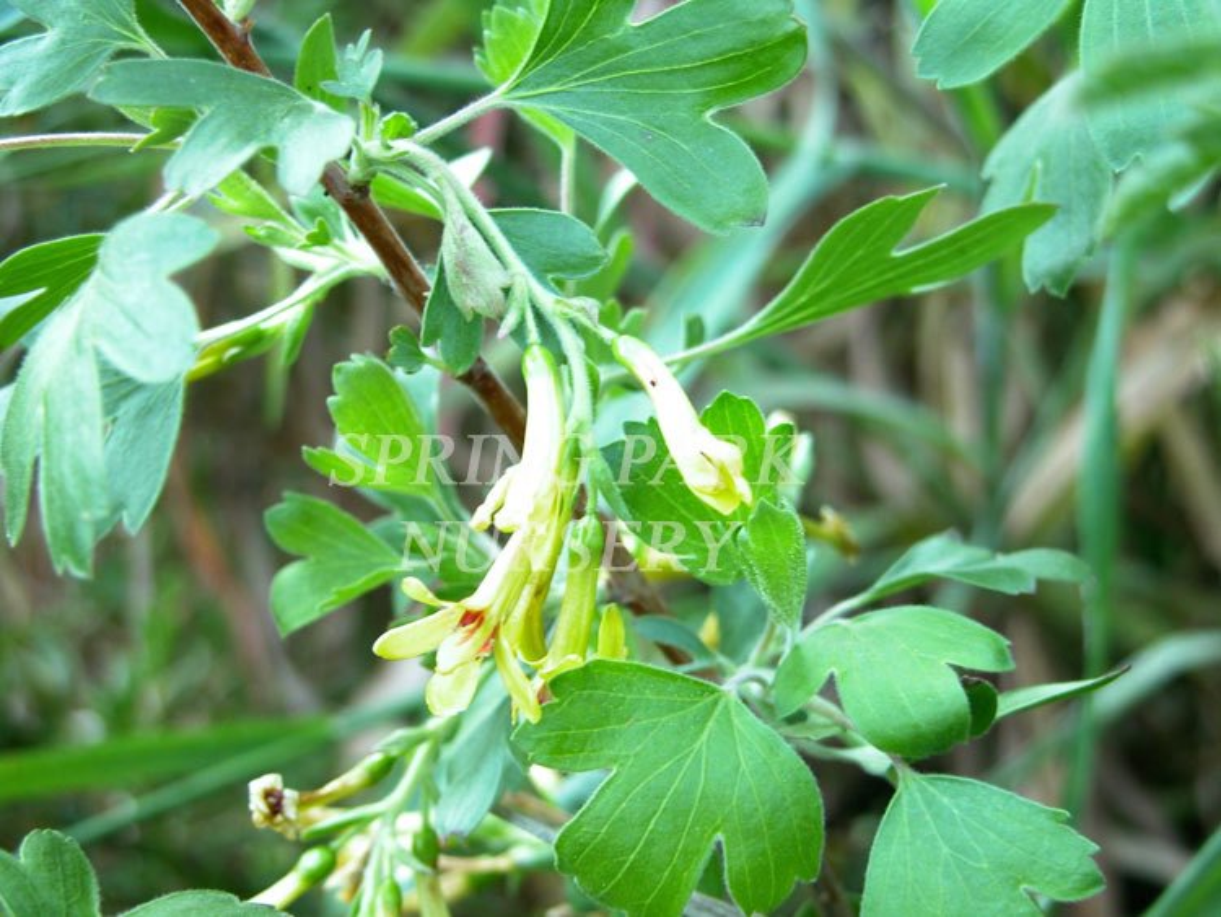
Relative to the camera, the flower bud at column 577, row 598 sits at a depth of 16.1 centimeters.
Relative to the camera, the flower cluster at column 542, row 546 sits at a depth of 15.4 centimeters.
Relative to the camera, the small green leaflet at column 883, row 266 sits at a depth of 17.6 centimeters.
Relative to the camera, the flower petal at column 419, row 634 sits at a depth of 15.4 centimeters.
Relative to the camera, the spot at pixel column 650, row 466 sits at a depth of 15.8 centimeters.
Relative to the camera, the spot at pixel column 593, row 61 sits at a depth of 16.6 centimeters.
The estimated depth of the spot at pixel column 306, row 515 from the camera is 19.1 centimeters.
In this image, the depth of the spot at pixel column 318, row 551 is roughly 19.1 centimeters.
